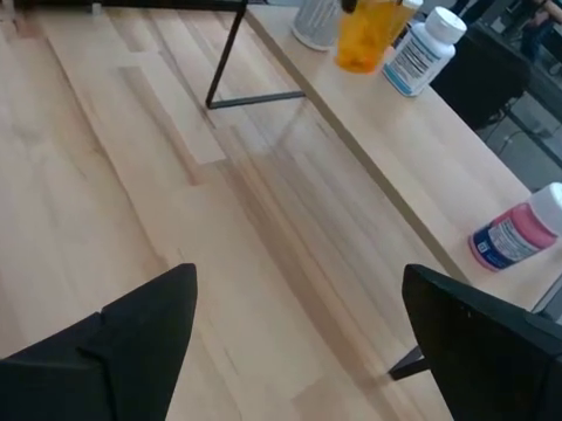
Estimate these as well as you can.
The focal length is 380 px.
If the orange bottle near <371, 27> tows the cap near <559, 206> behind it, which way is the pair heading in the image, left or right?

Left

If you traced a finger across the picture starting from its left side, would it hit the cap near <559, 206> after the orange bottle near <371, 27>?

Yes

